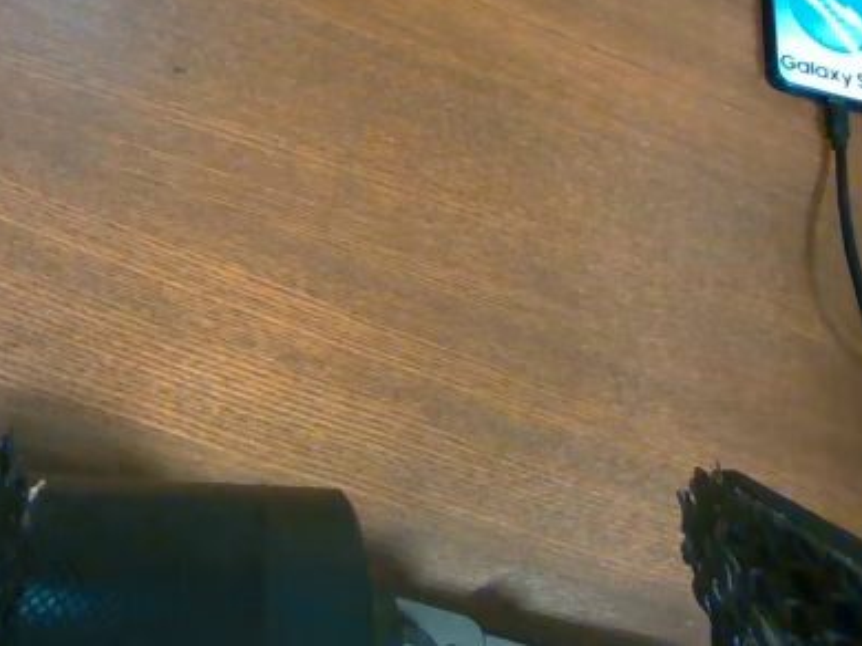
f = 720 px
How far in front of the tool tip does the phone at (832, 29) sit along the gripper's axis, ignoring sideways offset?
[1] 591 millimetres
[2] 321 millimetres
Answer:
[2] 321 millimetres
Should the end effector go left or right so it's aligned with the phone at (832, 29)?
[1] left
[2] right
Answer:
[2] right
